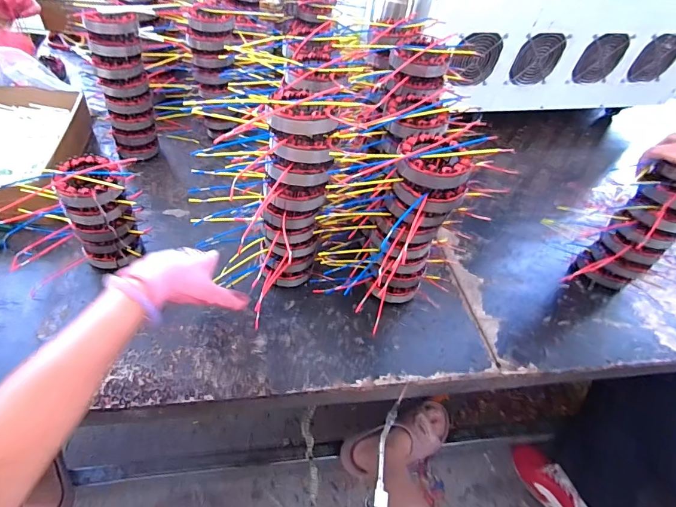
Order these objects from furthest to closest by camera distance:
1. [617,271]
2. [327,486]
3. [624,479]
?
[327,486] → [624,479] → [617,271]

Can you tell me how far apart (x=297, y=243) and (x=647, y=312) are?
0.590m

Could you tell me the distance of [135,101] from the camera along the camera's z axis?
698 mm

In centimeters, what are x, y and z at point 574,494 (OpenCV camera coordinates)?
(50.8, 52.8, 92.3)

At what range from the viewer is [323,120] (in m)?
0.441

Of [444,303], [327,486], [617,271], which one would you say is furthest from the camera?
[327,486]

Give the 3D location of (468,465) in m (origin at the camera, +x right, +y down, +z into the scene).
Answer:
(0.315, 0.523, 1.009)

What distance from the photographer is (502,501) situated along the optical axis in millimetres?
975

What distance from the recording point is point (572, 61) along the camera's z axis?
965mm

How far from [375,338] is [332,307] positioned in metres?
0.080

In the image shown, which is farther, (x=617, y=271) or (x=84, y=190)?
(x=617, y=271)

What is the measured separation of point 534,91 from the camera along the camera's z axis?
1.000 meters

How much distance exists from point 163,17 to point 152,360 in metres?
0.594

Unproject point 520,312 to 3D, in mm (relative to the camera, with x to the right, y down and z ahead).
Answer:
(287, 95, 664)

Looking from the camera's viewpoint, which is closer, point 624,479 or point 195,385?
point 195,385

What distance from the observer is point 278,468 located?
3.059 ft

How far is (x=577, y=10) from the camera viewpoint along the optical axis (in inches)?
34.52

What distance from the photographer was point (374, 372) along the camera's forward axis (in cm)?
55.2

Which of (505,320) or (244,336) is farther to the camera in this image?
(505,320)

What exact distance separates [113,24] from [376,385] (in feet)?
2.304

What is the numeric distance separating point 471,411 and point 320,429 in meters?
0.417

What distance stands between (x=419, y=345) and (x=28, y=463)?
47.8cm

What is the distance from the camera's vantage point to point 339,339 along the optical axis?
0.575 meters
